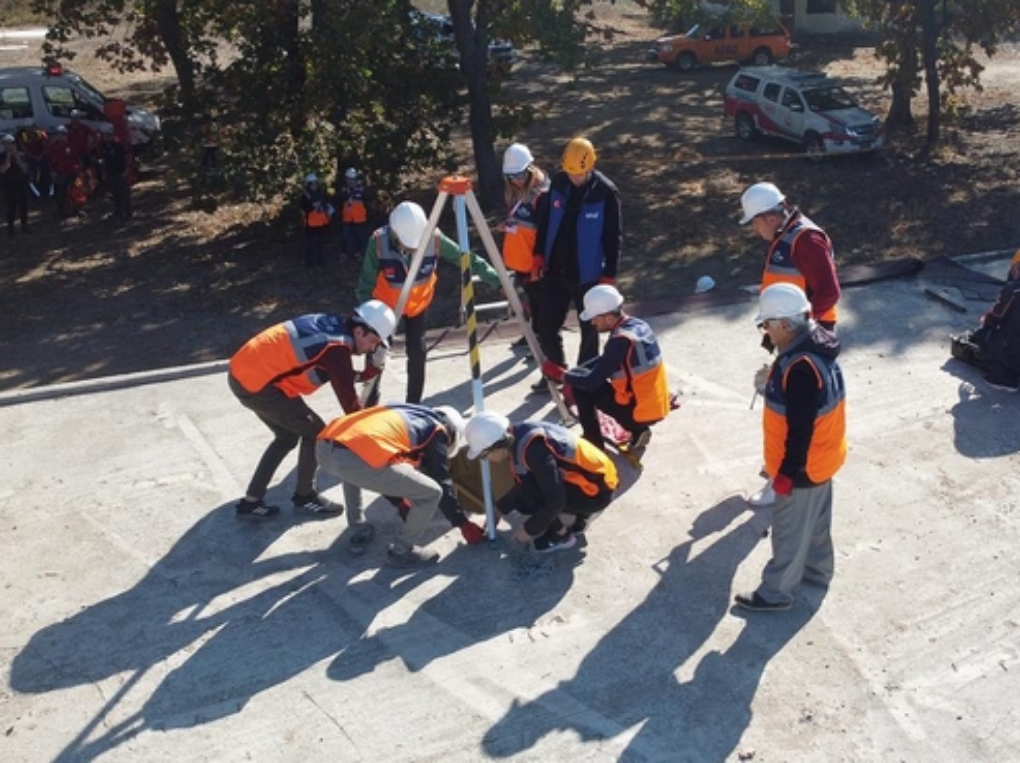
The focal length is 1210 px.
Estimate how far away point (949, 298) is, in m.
11.074
